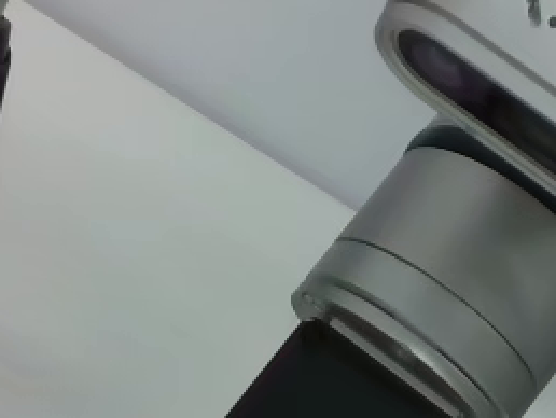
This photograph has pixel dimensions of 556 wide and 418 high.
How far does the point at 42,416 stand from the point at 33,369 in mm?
30

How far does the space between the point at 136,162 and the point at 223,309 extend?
152 mm

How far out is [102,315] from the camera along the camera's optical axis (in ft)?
1.793

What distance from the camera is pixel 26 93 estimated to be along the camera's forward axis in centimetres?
74.7

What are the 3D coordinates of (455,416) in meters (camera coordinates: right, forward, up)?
(0.035, 0.253, -0.040)

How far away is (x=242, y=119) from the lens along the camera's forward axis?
90.9 cm

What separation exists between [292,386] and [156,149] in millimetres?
538

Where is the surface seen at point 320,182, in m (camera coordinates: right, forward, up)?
(0.029, 0.901, 0.018)

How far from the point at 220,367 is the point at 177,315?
37mm

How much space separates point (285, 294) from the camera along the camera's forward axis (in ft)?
2.235

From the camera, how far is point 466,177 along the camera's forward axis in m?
0.257

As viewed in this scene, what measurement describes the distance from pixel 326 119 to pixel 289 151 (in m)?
0.035

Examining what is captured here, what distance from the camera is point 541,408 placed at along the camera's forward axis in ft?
2.396

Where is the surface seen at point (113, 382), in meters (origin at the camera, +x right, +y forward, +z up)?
(-0.063, 0.500, -0.066)

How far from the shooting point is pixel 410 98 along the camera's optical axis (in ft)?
2.856

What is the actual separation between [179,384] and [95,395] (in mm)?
51

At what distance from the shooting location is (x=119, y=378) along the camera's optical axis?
0.506 meters

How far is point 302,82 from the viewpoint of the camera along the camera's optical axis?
0.890 meters
